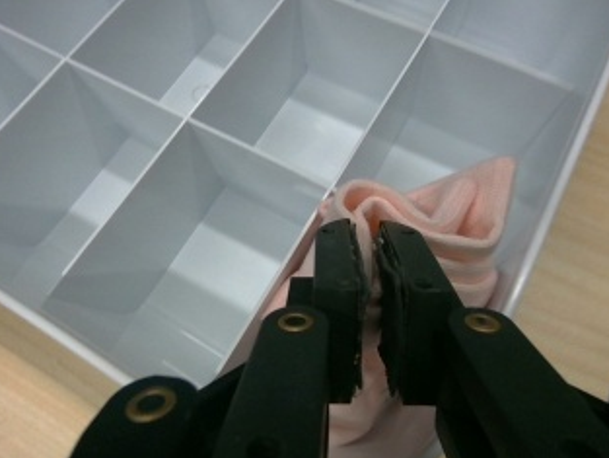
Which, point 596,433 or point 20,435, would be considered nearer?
point 596,433

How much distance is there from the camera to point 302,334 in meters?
0.066

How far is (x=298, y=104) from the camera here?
0.223 metres

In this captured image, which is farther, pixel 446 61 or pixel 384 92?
pixel 384 92

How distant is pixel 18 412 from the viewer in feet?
0.601

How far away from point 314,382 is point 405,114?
16.6 centimetres

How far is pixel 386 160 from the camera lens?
207 mm

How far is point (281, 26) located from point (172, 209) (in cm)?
9.2

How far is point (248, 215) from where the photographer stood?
20.2cm

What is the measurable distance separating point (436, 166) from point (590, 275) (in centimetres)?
8.5

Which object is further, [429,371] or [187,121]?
[187,121]

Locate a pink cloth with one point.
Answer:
(460, 225)

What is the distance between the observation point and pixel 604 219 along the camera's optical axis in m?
0.190

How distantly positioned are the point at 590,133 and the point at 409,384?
0.200 metres

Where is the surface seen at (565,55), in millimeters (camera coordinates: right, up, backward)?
(125, 83, -194)

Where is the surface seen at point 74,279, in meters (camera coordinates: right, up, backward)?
(-0.077, -0.017, -0.147)

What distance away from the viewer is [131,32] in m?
0.195

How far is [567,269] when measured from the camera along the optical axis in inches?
7.22
